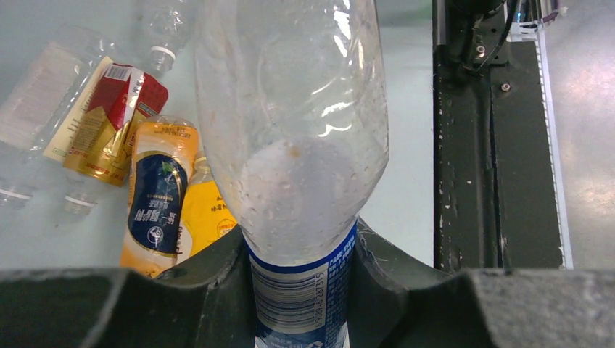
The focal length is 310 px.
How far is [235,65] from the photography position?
69 millimetres

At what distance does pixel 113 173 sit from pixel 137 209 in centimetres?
7.4

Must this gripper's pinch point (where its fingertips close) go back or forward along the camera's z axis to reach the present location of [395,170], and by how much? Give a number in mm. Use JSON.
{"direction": "forward", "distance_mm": 214}

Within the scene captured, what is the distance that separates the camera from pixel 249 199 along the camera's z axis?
0.239ft

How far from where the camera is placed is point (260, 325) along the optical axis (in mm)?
108

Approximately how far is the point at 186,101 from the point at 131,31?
164mm

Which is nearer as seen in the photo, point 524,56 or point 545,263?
point 545,263

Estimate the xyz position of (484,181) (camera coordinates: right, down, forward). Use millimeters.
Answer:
(194, 8, 346)

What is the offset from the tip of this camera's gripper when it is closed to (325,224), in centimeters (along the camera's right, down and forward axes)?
(0.6, -0.5, -7.2)

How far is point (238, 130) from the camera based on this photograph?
70 mm

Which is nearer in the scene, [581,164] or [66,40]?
[581,164]

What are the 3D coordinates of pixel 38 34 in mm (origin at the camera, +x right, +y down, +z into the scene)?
(-428, -221, 488)

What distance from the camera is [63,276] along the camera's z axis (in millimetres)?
34

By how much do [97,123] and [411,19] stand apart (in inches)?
16.37

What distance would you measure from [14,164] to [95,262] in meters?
0.14

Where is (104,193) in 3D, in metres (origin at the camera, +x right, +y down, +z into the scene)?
(-0.249, 0.023, 0.375)

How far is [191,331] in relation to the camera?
0.188 feet

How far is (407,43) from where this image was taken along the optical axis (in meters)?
0.41

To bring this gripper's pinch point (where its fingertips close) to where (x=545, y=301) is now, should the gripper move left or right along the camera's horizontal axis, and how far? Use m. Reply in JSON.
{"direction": "right", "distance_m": 0.026}

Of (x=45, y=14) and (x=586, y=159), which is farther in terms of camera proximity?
(x=45, y=14)

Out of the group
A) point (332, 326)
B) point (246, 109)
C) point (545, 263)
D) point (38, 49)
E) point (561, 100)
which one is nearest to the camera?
point (246, 109)

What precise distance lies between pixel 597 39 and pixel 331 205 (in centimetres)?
50.3

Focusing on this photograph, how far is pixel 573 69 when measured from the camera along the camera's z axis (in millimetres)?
377

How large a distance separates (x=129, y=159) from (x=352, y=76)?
0.38 m

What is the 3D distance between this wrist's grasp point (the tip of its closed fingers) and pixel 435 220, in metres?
0.24

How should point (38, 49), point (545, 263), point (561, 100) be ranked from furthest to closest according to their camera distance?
1. point (38, 49)
2. point (561, 100)
3. point (545, 263)

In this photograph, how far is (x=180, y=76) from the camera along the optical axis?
434mm
